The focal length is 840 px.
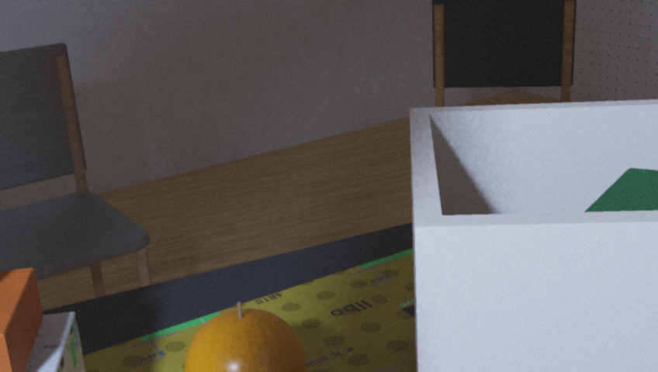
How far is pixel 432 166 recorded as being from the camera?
43.8 cm

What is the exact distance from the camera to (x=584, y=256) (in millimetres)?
362

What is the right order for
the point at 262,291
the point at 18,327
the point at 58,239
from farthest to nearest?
the point at 58,239 > the point at 262,291 > the point at 18,327

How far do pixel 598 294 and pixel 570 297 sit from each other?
0.012m

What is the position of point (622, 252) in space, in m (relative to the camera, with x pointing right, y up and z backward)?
(0.126, -0.028, -0.360)

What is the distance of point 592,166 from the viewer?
0.541 meters

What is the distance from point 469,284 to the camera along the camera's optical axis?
14.59 inches

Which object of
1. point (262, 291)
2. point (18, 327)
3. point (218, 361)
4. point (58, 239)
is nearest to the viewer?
point (18, 327)

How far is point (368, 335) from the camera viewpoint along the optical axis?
0.611 meters

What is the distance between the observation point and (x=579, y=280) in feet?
1.200

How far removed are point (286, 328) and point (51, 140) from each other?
1.749 m

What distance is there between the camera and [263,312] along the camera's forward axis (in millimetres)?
515

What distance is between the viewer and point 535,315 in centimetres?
37.3

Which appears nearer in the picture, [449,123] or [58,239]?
[449,123]

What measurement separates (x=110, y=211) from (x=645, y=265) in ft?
5.972

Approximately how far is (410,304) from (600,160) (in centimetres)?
19.2

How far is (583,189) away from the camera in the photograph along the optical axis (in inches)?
21.55

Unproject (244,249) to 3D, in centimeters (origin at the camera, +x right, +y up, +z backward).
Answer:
(-29.6, -22.1, -292.7)

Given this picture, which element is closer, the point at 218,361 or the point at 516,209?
the point at 218,361

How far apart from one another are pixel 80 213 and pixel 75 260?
271 mm

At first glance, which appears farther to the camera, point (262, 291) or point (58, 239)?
point (58, 239)

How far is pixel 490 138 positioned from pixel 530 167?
3.3 cm

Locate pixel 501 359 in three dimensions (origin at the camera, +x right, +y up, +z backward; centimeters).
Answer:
(7.9, -7.9, -38.2)
